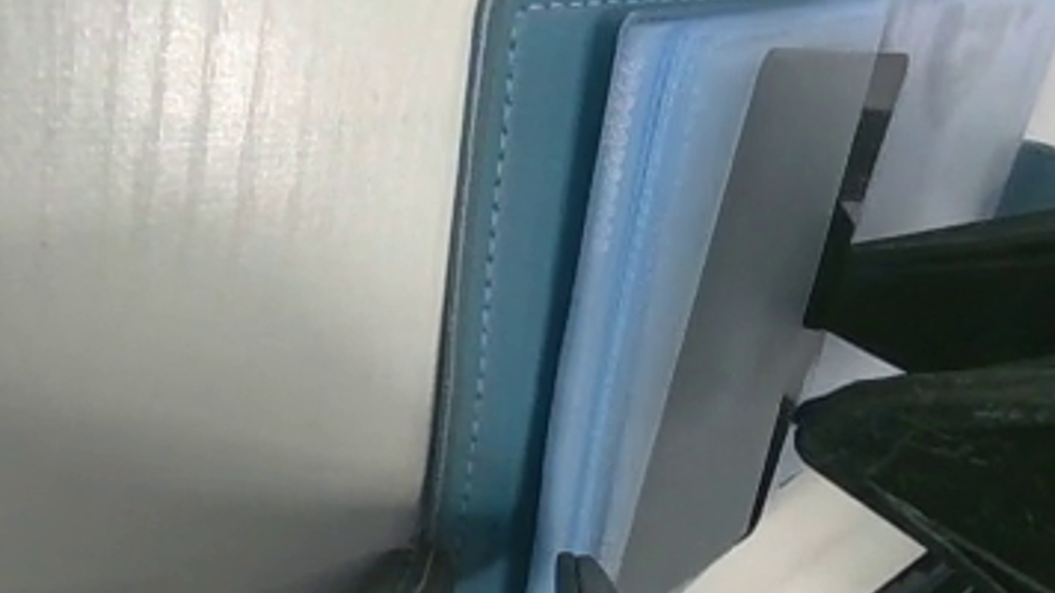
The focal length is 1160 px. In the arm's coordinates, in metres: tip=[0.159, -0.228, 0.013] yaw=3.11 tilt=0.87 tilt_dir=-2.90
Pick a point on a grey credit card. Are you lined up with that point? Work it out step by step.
Grey credit card: pixel (819, 117)
Spot straight below the gripper: (470, 547)
Offset right in the picture ≈ 0.062 m
Offset up in the picture ≈ 0.042 m
Picture right, in the arm's axes = (cos(yaw), sin(yaw)) = (cos(3.11), sin(3.11)) = (-1.000, 0.032)
Picture up, in the arm's axes = (-sin(yaw), cos(yaw)) = (-0.032, -1.000)
Move = offset right · picture right + offset up · picture up = 0.062 · (-1.000, 0.032) + 0.042 · (-0.032, -1.000) = (-0.063, -0.040) m
Target = tip + move = (0.159, -0.228) + (-0.063, -0.040) = (0.096, -0.268) m
Distance to move = √((-0.063)² + (-0.040)²) = 0.075 m
Lined up (within 0.02 m)? 0.075 ≥ 0.02, so no
